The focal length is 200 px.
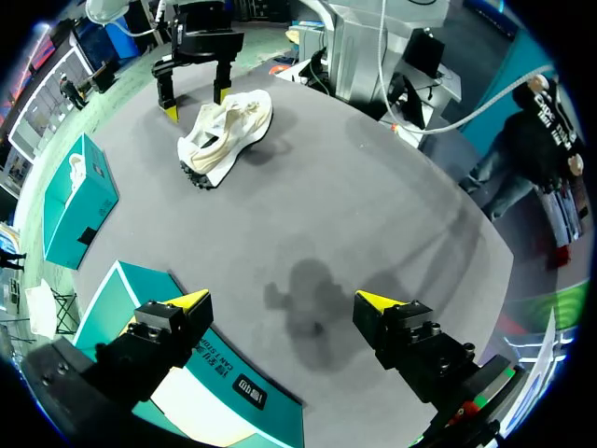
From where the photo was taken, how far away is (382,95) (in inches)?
27.87

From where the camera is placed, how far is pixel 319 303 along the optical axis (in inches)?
12.39

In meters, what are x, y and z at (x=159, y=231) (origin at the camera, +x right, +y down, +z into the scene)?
(-0.289, 0.017, 0.361)

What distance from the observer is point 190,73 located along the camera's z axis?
59.7cm

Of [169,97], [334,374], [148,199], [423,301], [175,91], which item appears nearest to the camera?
[169,97]

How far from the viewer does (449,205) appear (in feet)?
1.21

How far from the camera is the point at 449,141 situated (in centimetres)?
142.5

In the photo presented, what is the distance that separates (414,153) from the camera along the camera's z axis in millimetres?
416

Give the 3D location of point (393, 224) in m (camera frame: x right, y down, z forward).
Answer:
(0.202, 0.002, 0.358)

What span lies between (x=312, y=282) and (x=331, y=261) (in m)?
0.05

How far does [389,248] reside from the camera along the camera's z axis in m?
0.34

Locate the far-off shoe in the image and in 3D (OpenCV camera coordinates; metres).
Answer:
(228, 130), at (-0.123, -0.180, 0.337)

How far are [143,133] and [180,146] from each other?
1.263 feet

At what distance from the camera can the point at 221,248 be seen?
348 millimetres

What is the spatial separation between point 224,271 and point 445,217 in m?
0.49

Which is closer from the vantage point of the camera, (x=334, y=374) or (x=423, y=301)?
(x=334, y=374)

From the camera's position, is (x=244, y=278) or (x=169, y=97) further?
(x=244, y=278)

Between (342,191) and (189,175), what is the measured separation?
31.3 cm
